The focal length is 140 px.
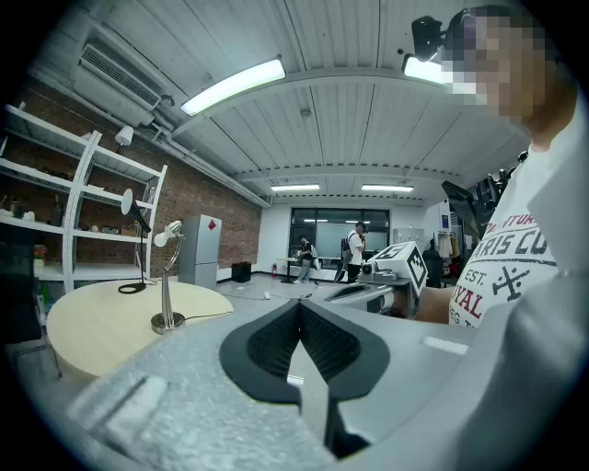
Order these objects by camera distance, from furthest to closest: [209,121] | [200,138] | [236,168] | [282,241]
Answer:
[282,241], [236,168], [200,138], [209,121]

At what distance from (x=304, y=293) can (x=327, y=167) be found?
277.8 cm

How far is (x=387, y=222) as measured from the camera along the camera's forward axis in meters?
4.163

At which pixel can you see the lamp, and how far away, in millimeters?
[167, 276], 1835 millimeters

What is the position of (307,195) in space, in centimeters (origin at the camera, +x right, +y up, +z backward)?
(43.2, 131.0, -455.1)

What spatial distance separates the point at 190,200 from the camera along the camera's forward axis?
2.259 metres

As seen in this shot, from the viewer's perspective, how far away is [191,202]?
2311 mm

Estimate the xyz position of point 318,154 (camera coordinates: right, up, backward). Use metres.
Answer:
(0.441, 1.486, -2.334)

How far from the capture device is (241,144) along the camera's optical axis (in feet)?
7.059

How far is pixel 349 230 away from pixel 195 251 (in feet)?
13.920

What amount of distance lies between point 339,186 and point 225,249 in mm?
3461

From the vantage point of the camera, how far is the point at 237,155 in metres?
2.454

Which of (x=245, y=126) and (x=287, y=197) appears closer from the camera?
(x=245, y=126)

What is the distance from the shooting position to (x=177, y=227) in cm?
41.6

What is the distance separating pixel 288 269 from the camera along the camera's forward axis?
13.248 feet

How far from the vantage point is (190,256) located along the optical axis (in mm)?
1960

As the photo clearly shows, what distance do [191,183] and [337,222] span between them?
13.732ft

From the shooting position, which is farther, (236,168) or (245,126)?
(236,168)
